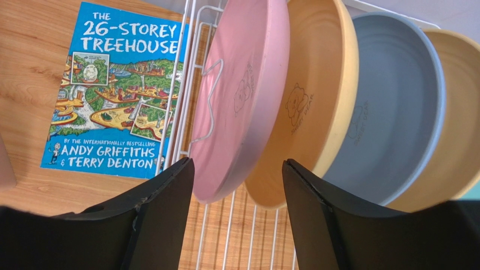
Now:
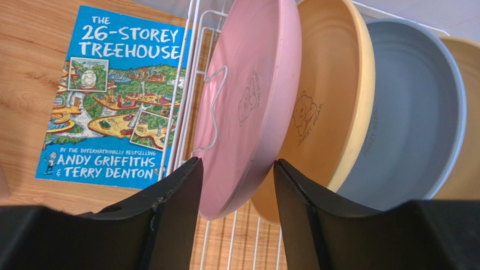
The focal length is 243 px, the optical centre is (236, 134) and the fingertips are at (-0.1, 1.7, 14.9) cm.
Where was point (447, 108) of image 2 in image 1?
[430, 96]
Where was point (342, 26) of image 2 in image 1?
[333, 20]
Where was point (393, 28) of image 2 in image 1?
[384, 22]
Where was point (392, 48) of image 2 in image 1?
[382, 41]
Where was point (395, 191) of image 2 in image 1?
[383, 176]
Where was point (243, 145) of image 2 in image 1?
[238, 134]
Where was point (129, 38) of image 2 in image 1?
[129, 33]
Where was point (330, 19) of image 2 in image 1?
[322, 13]
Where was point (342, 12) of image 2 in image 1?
[331, 6]
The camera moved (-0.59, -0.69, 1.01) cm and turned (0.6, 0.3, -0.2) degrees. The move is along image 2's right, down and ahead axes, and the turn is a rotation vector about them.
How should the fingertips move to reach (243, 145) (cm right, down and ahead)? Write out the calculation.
In image 1: (238, 134)
Lens distortion: small
Corrected for the turn = (238, 134) rotated by (-0.6, -0.3, 0.2) degrees = (237, 137)
Disparity in y = 137 - 145 = -8 px, too small to triangulate
Depth ≈ 13.9 cm
Right of the camera = (x - centre x) * depth / focal length = (243 - 236) * 13.9 / 243 = 0.4 cm
Down from the camera = (y - centre y) * depth / focal length = (145 - 134) * 13.9 / 243 = 0.6 cm
From the fingertips = (right, down, depth) - fingertips = (0.4, 0.6, 13.9) - (-0.1, 1.7, 14.9) = (0.5, -1.1, -1.0) cm
Would closing now pinch that exact spot? maybe
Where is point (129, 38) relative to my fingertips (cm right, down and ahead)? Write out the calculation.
In image 1: (129, 33)
Lens distortion: small
Corrected for the turn = (129, 33) rotated by (-0.6, -0.3, 0.2) degrees = (128, 35)
Disparity in y = 35 - 38 = -3 px, too small to triangulate
Depth ≈ 28.0 cm
Right of the camera ≈ -12.5 cm
Down from the camera ≈ -11.2 cm
From the fingertips = (right, down, depth) - fingertips = (-12.5, -11.2, 28.0) - (-0.1, 1.7, 14.9) = (-12.4, -12.9, 13.1) cm
Would closing now pinch that exact spot? no
